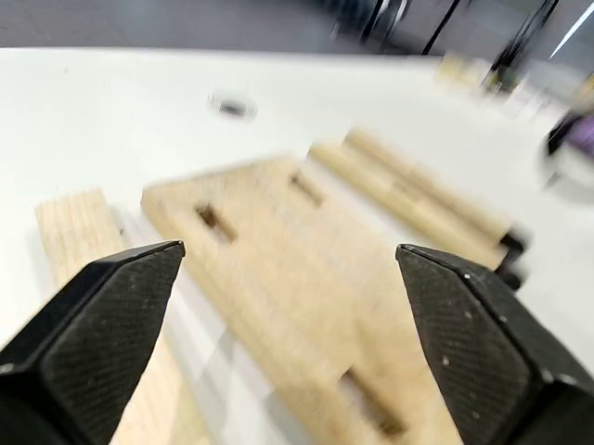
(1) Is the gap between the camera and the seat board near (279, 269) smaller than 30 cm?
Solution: yes
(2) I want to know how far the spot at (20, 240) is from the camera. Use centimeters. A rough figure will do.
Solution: 18 cm
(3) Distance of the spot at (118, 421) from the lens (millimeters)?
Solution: 64 mm
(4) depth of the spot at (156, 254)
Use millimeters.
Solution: 82 mm
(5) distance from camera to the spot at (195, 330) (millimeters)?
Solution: 170 mm
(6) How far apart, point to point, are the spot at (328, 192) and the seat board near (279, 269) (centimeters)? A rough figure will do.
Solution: 10 cm
